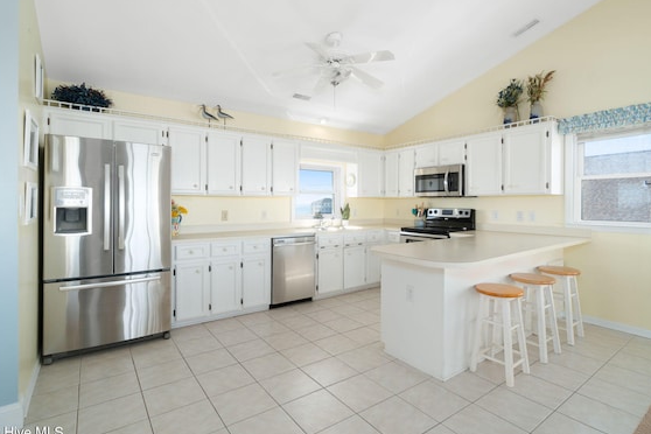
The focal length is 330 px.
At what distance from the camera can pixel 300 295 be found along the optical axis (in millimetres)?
4381

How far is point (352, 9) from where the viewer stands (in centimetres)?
298

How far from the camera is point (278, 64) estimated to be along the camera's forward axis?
3.68 m

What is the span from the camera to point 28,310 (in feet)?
7.95

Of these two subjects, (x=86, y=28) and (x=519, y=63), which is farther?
(x=519, y=63)

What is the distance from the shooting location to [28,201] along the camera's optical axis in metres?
2.26

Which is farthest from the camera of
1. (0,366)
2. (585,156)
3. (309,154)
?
(309,154)

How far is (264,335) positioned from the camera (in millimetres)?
3401

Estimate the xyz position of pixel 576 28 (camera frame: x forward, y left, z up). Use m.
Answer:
(3.56, -2.85, 2.14)

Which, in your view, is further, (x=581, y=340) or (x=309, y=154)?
(x=309, y=154)

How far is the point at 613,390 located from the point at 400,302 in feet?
5.19

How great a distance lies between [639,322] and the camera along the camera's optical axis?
3.30m

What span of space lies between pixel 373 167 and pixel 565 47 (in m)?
2.94

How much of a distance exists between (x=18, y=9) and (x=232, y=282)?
289cm

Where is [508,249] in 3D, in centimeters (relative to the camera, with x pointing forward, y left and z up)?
(279, -158, -27)

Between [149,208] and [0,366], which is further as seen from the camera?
[149,208]

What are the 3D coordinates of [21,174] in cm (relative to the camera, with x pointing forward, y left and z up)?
(209, 193, 27)

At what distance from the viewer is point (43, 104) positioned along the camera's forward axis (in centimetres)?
302

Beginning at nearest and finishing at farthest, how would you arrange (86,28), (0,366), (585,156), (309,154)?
(0,366), (86,28), (585,156), (309,154)

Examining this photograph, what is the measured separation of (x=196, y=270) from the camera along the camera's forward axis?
362cm

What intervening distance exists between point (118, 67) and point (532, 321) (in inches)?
199

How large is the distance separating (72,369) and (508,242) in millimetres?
4079

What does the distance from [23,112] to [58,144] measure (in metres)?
0.67
